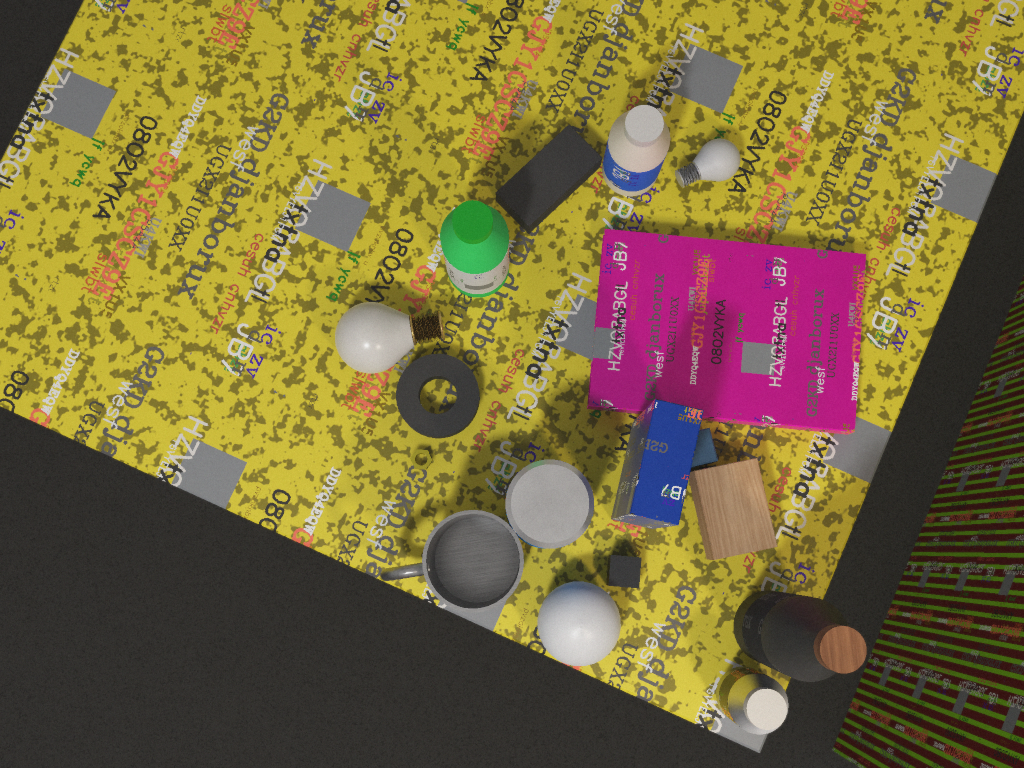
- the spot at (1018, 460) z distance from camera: 166.2 cm
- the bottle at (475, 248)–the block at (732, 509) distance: 29.6 cm
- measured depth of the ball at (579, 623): 96.5 cm
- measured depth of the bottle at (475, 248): 93.7 cm
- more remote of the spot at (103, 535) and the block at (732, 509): the spot at (103, 535)
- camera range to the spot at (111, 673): 190.9 cm
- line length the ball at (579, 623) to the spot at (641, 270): 29.8 cm
